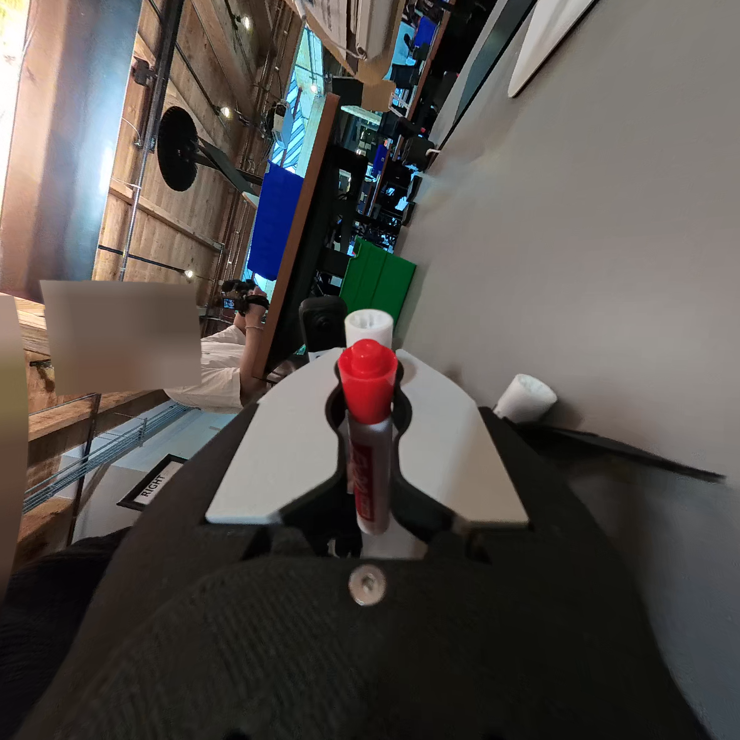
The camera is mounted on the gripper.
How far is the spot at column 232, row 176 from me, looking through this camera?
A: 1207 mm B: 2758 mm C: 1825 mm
A: 1207 mm
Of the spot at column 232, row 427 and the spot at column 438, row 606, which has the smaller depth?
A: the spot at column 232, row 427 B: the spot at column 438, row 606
B: the spot at column 438, row 606
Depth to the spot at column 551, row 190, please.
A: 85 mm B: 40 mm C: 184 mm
C: 184 mm
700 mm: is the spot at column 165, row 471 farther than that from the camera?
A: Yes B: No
A: Yes
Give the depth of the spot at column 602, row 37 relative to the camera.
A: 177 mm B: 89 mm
A: 177 mm
